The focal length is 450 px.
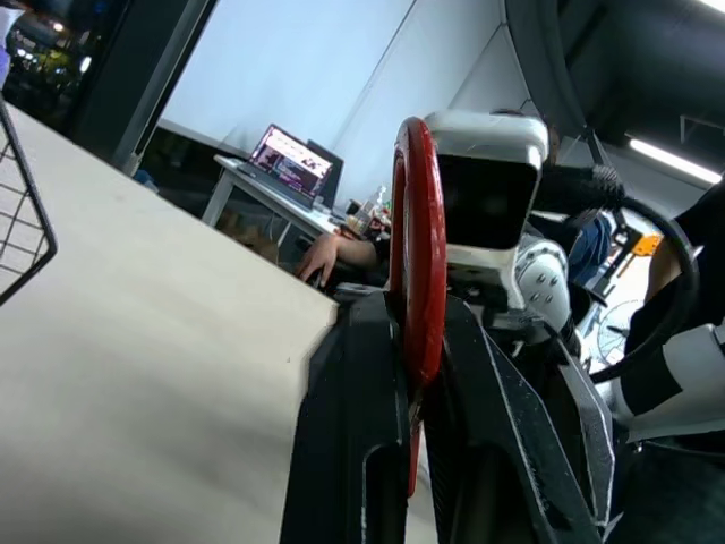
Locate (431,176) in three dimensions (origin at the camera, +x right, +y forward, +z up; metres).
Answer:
(0.010, 0.067, 0.014)

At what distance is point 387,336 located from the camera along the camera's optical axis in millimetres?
72

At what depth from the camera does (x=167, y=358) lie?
290mm

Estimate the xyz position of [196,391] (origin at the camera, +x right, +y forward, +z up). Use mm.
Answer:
(-104, 276, -75)

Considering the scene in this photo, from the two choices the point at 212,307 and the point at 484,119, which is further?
the point at 212,307

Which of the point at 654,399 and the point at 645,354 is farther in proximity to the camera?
the point at 654,399

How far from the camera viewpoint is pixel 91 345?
257 mm

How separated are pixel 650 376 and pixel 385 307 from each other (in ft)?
0.98

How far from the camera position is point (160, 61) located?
1.00 meters

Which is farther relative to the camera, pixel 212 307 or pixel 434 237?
pixel 212 307

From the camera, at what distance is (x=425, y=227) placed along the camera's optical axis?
0.213 feet

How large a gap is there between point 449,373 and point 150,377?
247mm

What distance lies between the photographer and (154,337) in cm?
30.3

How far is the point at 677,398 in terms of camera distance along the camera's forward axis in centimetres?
29.1

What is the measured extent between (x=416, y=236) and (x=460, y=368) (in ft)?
0.07

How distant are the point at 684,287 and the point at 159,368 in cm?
27.9

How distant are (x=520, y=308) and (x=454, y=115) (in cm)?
9.7

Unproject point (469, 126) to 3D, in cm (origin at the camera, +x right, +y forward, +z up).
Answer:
(3.6, 15.0, 4.9)

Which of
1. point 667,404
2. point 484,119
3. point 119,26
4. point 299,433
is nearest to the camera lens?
point 299,433

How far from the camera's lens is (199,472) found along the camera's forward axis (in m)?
0.22

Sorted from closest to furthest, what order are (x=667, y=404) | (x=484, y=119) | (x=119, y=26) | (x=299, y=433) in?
(x=299, y=433) < (x=484, y=119) < (x=667, y=404) < (x=119, y=26)

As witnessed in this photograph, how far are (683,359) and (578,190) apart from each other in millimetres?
212

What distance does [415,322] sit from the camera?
0.219 ft
